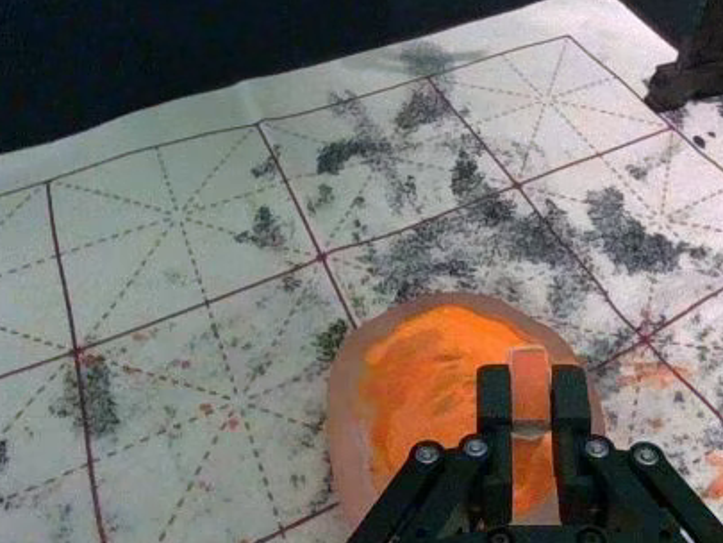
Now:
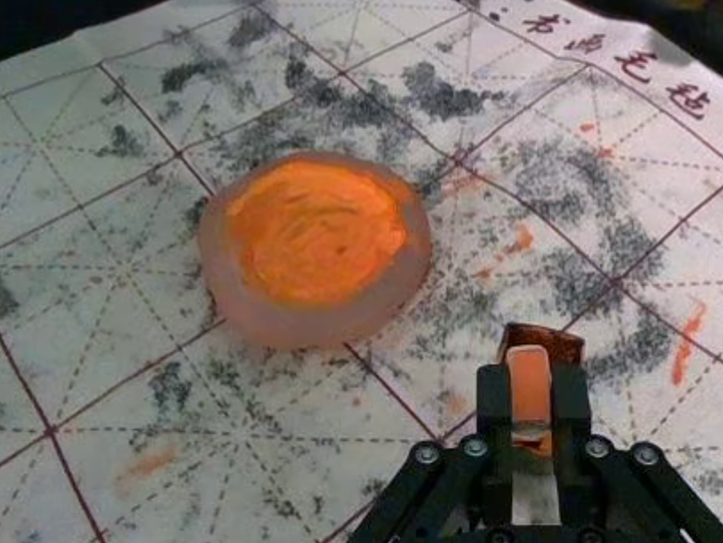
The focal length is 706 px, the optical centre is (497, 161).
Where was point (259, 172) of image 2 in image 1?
[409, 309]
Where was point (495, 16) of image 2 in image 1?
[700, 142]
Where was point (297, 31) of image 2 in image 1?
[472, 120]
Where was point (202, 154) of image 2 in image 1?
[348, 263]
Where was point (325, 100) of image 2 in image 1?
[494, 218]
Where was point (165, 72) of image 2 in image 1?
[323, 146]
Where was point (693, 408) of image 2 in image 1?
out of view
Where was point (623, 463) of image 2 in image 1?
on the gripper
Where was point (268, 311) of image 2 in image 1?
hidden
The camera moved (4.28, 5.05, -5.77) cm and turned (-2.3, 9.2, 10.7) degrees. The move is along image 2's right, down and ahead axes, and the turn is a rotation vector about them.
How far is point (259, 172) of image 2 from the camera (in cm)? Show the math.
Match in image 1: (409, 309)
Lens distortion: small
Without the rotation = (409, 309) rotated by (2.3, -9.2, -10.7) degrees = (320, 309)
Disparity in y = 309 − 172 = 137 px
Pixels from centre = 309 − 161 = 148 px
Depth = (focal length × move down − pixels from centre × move ahead) / disparity = (706 × 5.05 − 148 × (-5.77)) / 137 = (3565.3 − (-853.96)) / 137 = 4419.26 / 137 = 32.3 cm
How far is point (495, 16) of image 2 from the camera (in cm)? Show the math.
Match in image 1: (700, 142)
Lens distortion: small
Without the rotation = (700, 142) rotated by (2.3, -9.2, -10.7) degrees = (573, 89)
Disparity in x = 573 − 495 = 78 px
Pixels from centre = 573 − 497 = 76 px
Depth = (focal length × move right − pixels from centre × move ahead) / disparity = (706 × 4.28 − 76 × (-5.77)) / 78 = (3021.68 − (-438.52)) / 78 = 3460.2 / 78 = 44.4 cm
